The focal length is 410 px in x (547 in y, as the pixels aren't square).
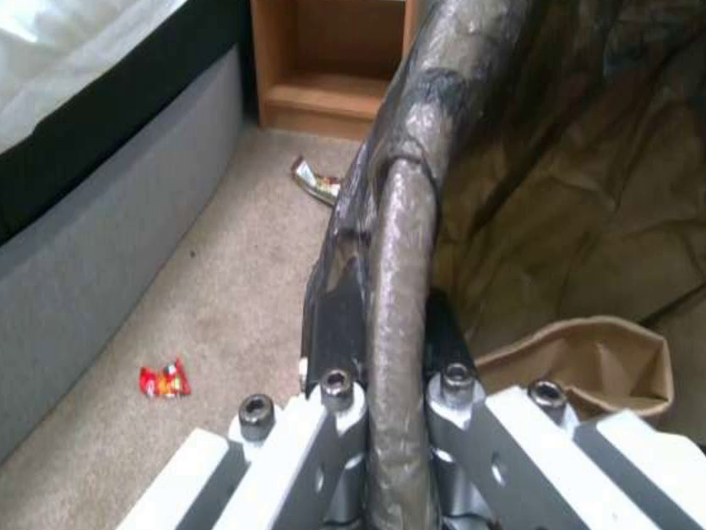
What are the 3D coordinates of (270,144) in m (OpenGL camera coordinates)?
(-0.229, 0.251, -1.133)

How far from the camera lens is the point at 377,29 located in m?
1.262

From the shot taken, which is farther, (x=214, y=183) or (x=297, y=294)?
(x=214, y=183)

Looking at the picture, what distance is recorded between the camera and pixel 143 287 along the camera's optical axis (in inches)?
28.60

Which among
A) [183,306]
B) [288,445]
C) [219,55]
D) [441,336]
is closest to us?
[288,445]

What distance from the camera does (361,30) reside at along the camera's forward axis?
50.22 inches

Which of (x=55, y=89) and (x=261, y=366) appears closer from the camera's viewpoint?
(x=55, y=89)

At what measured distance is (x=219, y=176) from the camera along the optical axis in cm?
98.7

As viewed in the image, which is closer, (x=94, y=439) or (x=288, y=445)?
(x=288, y=445)

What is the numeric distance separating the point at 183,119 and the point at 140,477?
1.654 ft

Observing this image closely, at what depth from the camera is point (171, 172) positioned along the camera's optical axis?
2.542 ft

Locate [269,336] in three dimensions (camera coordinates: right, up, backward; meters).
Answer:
(-0.143, -0.091, -0.700)

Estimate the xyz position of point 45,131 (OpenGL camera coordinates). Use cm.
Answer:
(-40.1, 13.0, -51.7)

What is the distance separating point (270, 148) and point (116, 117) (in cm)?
50.8

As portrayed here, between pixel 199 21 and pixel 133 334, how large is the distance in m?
0.491

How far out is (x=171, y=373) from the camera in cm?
61.4

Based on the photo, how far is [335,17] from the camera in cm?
126.8

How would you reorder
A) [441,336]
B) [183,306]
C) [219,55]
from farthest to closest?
[219,55], [183,306], [441,336]

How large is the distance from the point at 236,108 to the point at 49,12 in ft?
2.035

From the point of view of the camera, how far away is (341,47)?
1.318m

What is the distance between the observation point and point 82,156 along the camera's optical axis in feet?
1.910

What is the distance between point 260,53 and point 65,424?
81.6 centimetres

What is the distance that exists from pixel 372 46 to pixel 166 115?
0.732 metres
